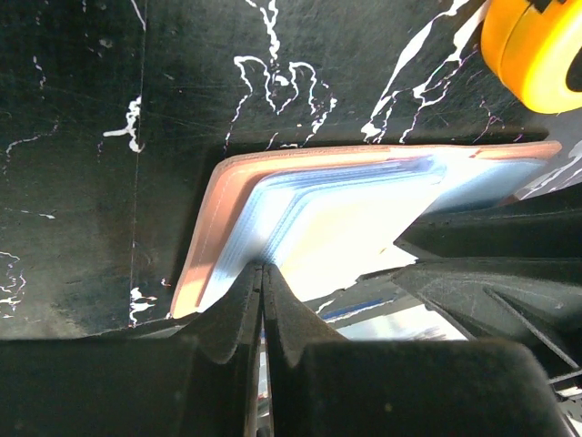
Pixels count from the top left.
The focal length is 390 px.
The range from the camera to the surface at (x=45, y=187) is 88 mm.
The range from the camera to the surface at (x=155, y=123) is 85 mm.
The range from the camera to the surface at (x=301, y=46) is 83 mm.
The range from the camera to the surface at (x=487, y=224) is 177 mm.
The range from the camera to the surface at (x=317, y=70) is 90 mm.
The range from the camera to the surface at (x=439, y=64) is 105 mm.
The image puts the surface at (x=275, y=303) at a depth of 99 mm.
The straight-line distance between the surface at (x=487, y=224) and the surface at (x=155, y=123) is 150 mm.
